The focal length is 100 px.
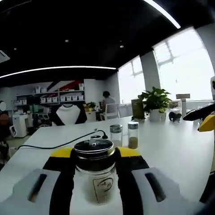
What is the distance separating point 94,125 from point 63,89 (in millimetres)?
4466

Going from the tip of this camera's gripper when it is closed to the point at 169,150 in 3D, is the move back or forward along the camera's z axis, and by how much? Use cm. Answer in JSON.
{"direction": "forward", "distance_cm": 19.5}

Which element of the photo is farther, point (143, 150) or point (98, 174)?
point (143, 150)

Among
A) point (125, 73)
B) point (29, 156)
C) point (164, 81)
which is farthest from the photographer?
point (125, 73)

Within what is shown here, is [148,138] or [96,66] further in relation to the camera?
[96,66]

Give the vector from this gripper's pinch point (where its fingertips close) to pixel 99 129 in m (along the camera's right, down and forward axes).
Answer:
(-0.048, 0.142, 0.673)

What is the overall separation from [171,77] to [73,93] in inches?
178.74

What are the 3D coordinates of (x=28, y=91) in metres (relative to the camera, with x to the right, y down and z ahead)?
(-4.292, -0.901, 3.731)

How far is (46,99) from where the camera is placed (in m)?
4.206

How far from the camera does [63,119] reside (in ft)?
3.514

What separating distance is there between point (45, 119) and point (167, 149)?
4728mm

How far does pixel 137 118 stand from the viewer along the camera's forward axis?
44.63 inches

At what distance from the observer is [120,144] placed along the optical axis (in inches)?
15.02

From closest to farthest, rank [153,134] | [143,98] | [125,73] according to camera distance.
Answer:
1. [153,134]
2. [143,98]
3. [125,73]

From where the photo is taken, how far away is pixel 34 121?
292.0 cm

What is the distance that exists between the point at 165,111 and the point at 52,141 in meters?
1.047

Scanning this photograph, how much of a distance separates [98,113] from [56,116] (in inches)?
80.51

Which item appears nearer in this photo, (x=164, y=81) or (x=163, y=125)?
(x=163, y=125)

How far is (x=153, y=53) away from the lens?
233.5cm

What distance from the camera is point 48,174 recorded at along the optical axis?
0.045m

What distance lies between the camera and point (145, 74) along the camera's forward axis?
284.2cm

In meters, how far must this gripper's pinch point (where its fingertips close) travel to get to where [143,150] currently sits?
0.345

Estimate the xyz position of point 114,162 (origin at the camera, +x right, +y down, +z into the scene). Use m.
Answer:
(0.009, 0.057, 0.087)

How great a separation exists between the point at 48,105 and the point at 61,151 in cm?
509.6

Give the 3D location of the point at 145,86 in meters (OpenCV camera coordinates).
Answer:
(1.286, -0.702, 2.942)

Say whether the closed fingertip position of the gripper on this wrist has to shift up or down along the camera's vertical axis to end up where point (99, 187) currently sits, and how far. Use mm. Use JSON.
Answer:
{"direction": "down", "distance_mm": 47}

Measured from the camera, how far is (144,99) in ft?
3.441
